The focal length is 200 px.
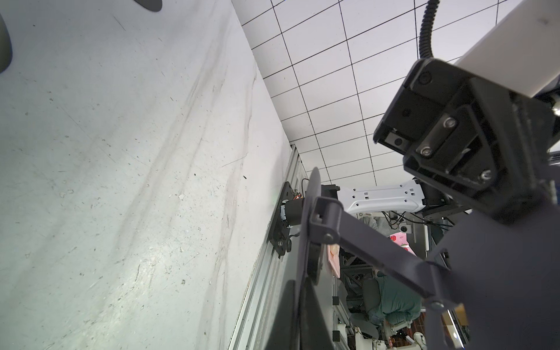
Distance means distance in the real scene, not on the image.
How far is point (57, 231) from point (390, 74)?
0.70m

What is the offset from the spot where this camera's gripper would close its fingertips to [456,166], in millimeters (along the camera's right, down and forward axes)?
(107, -56, 31)

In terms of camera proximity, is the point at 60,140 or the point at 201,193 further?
the point at 201,193

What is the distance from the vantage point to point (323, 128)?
2.242 ft

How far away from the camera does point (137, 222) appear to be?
198 millimetres

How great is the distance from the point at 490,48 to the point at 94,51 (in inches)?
12.80

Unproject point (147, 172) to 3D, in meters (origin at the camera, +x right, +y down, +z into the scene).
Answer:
(-0.158, -0.004, 0.217)

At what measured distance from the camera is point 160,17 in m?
0.28

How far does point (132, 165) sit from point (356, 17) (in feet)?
1.94

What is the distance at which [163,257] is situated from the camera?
21.5cm

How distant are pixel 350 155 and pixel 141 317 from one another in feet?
2.21

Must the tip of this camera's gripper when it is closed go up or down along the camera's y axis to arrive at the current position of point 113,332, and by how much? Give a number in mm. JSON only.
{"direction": "down", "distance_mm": 73}

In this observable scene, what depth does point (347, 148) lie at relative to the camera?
706mm

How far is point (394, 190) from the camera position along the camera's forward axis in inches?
17.45

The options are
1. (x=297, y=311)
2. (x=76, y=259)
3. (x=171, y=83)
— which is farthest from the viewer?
(x=171, y=83)

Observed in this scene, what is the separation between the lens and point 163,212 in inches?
8.86

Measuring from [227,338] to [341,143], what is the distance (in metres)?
0.60

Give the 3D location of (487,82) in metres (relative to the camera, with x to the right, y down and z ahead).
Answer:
(0.110, -0.049, 0.109)

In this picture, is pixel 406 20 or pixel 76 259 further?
pixel 406 20

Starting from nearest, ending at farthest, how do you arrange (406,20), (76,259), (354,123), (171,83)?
(76,259), (171,83), (406,20), (354,123)

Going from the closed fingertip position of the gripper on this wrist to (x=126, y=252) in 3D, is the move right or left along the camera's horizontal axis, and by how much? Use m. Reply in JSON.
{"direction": "left", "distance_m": 0.154}

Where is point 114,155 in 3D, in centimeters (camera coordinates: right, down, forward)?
(-17.1, -1.8, 19.2)

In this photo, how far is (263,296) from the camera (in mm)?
367

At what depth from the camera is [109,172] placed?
0.609 ft

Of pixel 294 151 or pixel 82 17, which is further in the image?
pixel 294 151

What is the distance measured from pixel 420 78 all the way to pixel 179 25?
353 millimetres

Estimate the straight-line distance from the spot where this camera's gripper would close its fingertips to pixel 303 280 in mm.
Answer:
22
